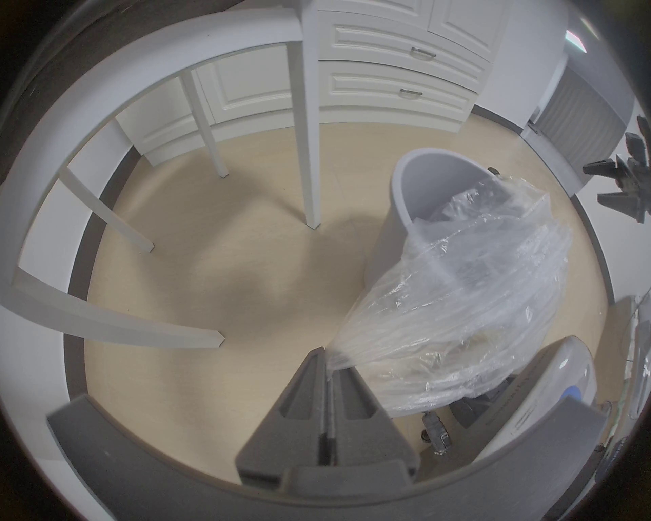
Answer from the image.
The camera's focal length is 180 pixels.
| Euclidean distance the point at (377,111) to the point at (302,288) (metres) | 0.793 |
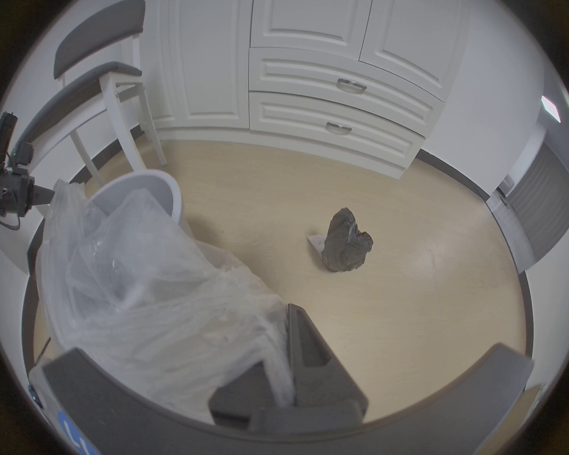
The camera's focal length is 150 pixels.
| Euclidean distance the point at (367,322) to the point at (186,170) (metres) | 0.811 |
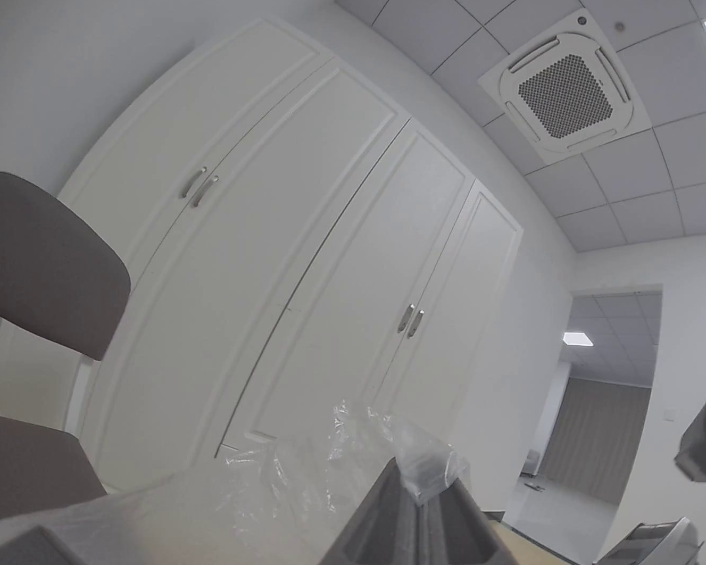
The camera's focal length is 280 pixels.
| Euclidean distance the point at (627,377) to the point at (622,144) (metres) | 5.793 |
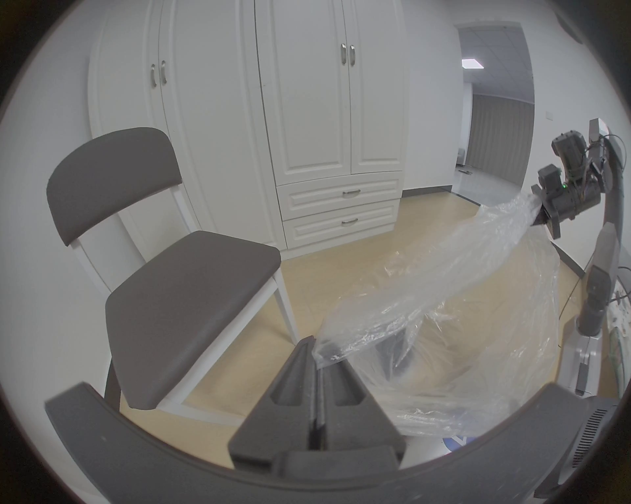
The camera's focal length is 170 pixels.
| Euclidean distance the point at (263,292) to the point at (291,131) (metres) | 0.671 |
